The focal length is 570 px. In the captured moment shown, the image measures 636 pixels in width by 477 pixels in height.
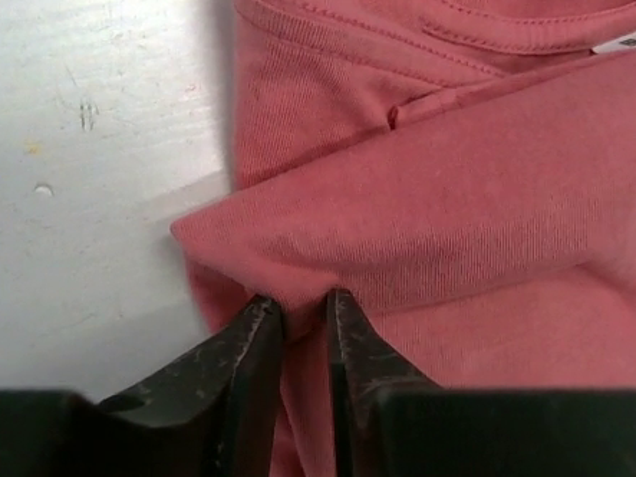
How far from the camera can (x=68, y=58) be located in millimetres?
128

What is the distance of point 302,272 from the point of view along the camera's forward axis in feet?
0.451

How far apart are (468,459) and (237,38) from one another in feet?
0.387

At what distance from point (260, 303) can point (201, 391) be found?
49mm

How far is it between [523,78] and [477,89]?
17mm

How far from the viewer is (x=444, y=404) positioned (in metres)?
0.034

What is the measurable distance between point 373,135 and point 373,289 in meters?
0.040

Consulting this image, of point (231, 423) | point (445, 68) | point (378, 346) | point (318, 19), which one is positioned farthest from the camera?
point (445, 68)

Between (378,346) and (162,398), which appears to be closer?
(162,398)

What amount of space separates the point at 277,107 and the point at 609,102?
89mm

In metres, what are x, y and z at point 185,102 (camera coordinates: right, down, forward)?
(-0.033, -0.033, 0.139)

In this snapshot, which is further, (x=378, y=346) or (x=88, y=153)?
(x=88, y=153)

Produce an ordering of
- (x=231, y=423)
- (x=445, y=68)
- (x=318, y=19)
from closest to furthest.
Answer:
(x=231, y=423)
(x=318, y=19)
(x=445, y=68)

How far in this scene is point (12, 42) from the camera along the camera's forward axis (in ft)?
0.404

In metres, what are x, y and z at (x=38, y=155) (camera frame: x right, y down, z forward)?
(-0.065, -0.019, 0.130)

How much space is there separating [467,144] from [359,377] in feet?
0.259

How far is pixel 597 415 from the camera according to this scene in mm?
34

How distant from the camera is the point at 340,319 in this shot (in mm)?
117

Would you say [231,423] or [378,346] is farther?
[378,346]

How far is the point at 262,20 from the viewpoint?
126 millimetres

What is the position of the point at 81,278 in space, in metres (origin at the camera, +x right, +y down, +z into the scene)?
(-0.058, 0.010, 0.139)

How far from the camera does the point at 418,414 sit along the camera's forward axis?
34 mm

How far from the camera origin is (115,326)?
14.5cm
